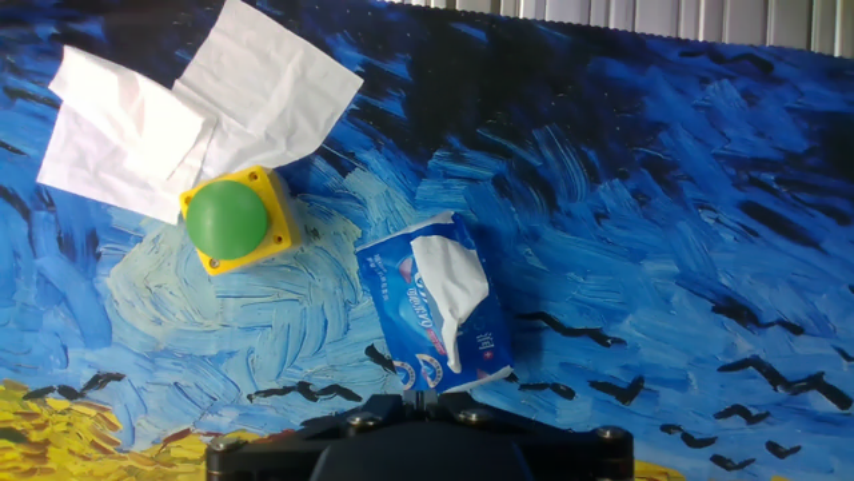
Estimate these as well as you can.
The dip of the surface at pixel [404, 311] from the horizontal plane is 28°.
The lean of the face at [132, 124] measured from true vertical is 87°.
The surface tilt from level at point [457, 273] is 41°.
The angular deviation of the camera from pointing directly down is 1°.
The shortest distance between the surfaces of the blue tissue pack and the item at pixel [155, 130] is 7.0 in.
